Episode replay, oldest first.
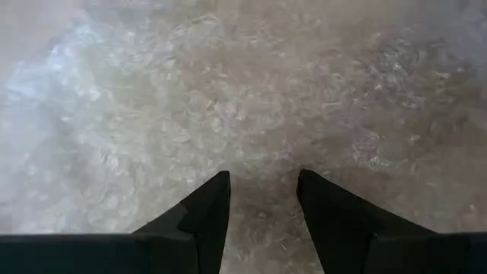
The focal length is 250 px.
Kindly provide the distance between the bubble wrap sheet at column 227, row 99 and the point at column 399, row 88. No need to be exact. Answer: ~8 centimetres
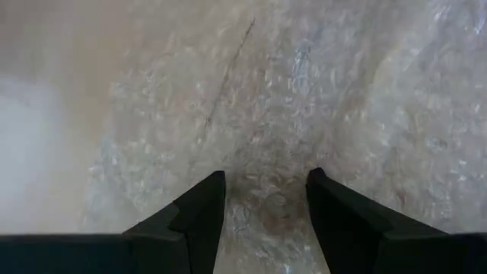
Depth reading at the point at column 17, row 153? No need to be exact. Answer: ~14 centimetres
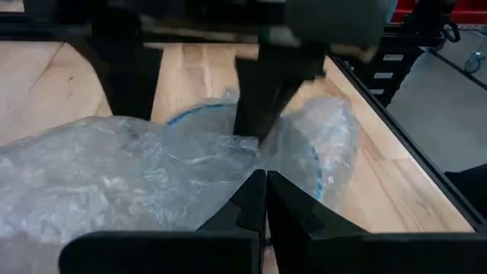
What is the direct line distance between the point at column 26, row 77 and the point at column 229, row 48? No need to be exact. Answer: ~28 centimetres
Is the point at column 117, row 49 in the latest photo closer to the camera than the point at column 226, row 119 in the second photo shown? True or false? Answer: false
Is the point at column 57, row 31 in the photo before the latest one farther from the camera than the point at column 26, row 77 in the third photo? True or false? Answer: false
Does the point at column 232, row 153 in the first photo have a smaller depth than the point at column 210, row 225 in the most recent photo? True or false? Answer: false
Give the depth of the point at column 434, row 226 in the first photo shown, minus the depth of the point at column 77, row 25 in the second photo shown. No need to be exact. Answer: -4 centimetres
